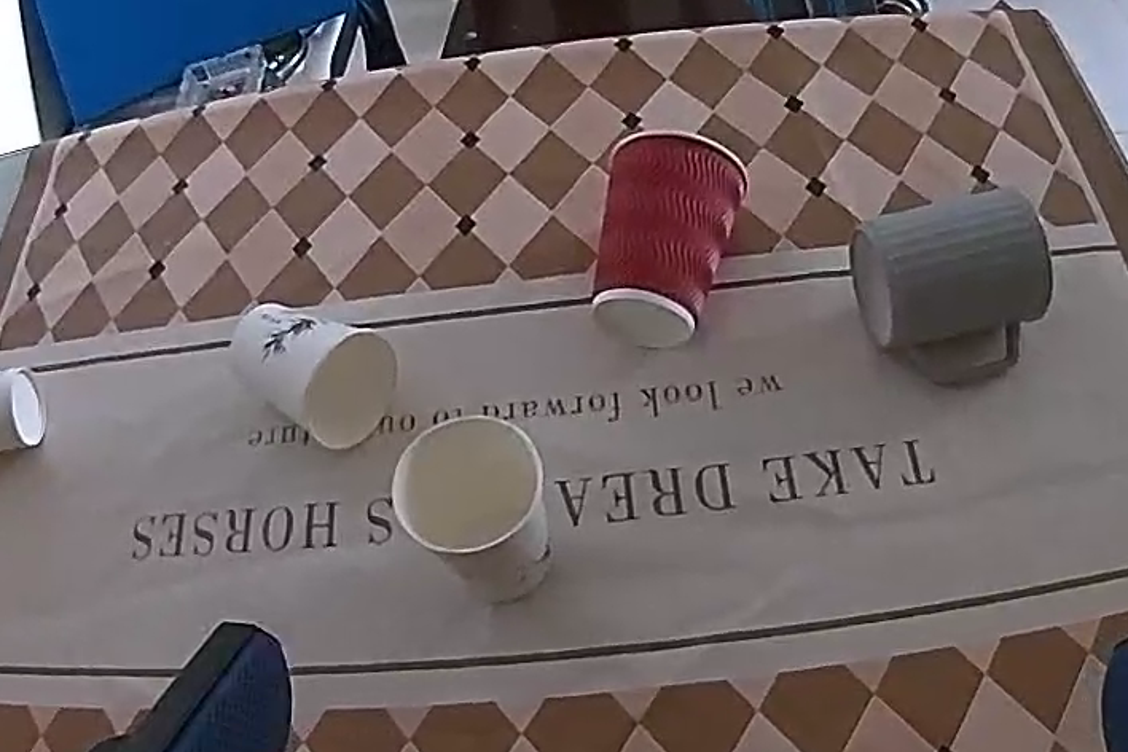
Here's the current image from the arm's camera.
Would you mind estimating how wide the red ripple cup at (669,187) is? The red ripple cup at (669,187): about 7.8 cm.
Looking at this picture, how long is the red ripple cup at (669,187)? My estimate is 13.5 cm.
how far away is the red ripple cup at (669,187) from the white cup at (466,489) Approximately 22.5 cm.
